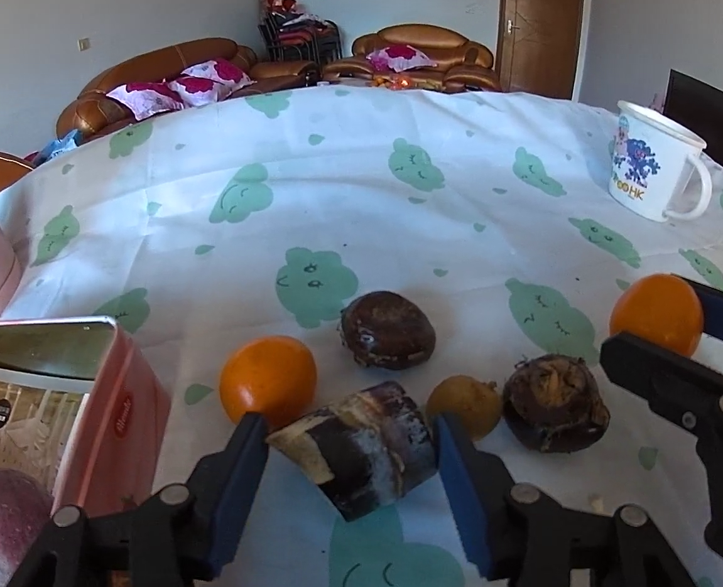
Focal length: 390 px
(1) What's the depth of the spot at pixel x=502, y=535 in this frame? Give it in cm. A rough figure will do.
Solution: ~6 centimetres
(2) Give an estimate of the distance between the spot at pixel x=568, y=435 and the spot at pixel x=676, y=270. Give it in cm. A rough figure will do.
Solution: ~22 centimetres
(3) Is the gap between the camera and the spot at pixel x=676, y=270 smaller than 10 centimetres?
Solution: Nope
